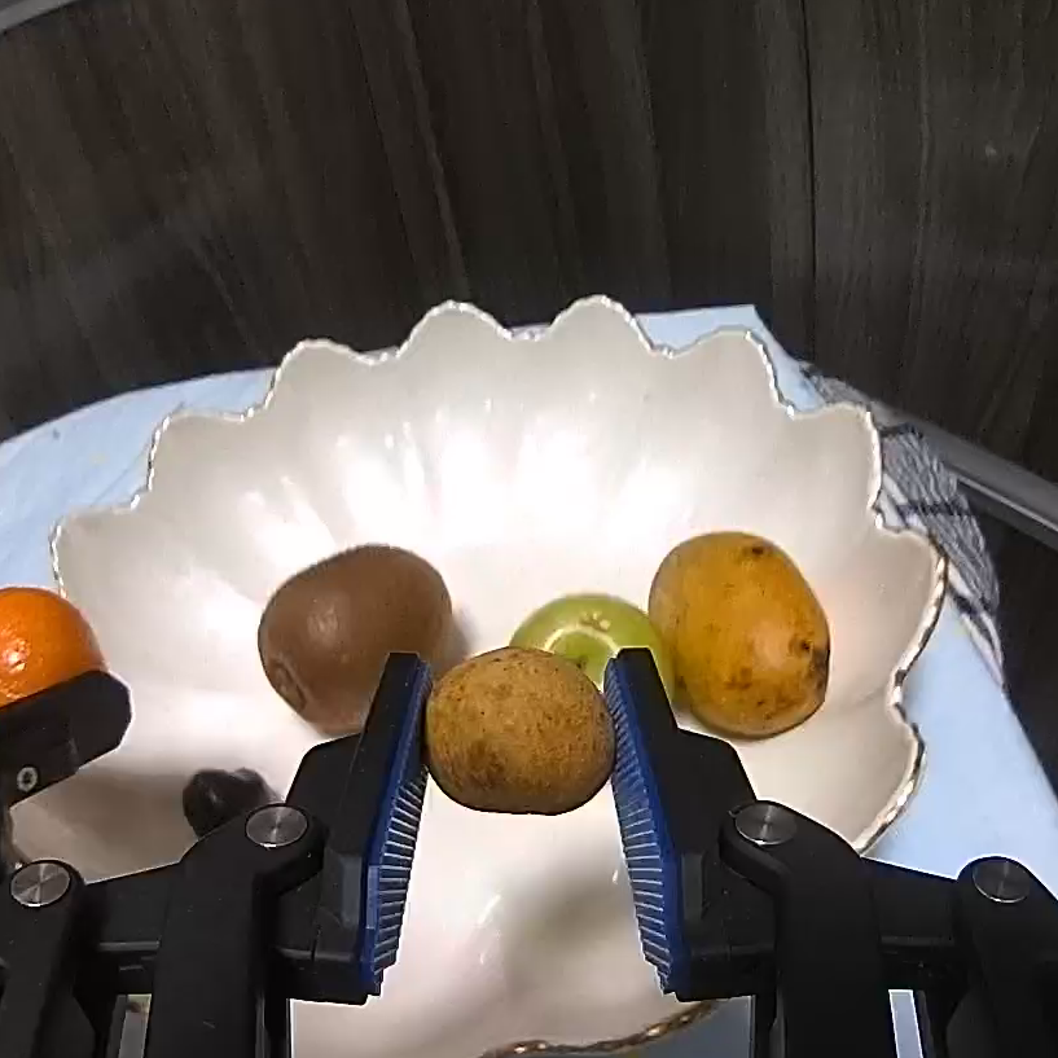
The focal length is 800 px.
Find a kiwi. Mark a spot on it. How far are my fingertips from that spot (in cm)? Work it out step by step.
Where the fingertips would meet: pixel (522, 684), depth ≈ 12.9 cm
Kiwi: pixel (371, 604), depth ≈ 22.9 cm
Forward = object depth - fingertip depth = 22.9 - 12.9 = 10.0 cm
Right of the fingertips ≈ -4.3 cm
Down from the fingertips ≈ 0.4 cm
Distance = √(forward² + right² + down²) = √(10.0² + (-4.3)² + 0.4²) = 10.9 cm
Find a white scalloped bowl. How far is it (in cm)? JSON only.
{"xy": [543, 464], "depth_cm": 32.3}
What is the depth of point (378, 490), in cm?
33.1
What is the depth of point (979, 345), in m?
0.341
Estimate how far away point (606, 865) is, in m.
0.198
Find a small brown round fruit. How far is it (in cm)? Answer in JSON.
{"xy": [514, 727], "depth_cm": 10.0}
